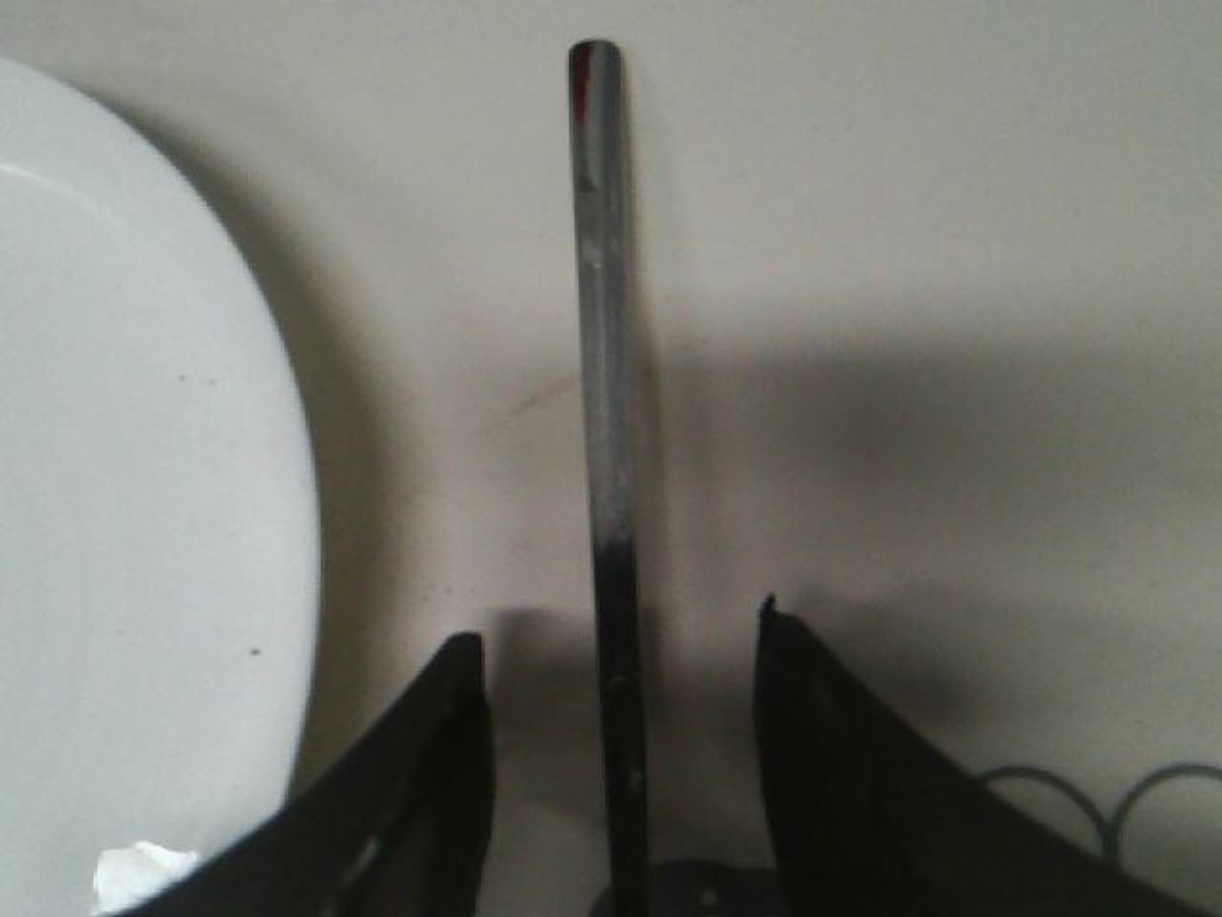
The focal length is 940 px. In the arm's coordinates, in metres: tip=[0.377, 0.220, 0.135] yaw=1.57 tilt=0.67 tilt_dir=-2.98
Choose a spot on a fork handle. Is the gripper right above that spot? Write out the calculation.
Fork handle: pixel (602, 381)
Spot straight below the gripper: (642, 697)
Offset right in the picture ≈ -0.005 m
Offset up in the picture ≈ 0.047 m
Picture right, in the arm's axes = (cos(yaw), sin(yaw)) = (cos(1.57), sin(1.57)) = (0.001, 1.000)
Picture up, in the arm's axes = (-sin(yaw), cos(yaw)) = (-1.000, 0.001)
Move = offset right × picture right + offset up × picture up = -0.005 × (0.001, 1.000) + 0.047 × (-1.000, 0.001) = (-0.047, -0.005) m
Goal = tip + move = (0.377, 0.220) + (-0.047, -0.005) = (0.330, 0.215) m
Length of the move = √((-0.047)² + (-0.005)²) = 0.047 m
Lined up (within 0.02 m)? 0.047 ≥ 0.02, so no
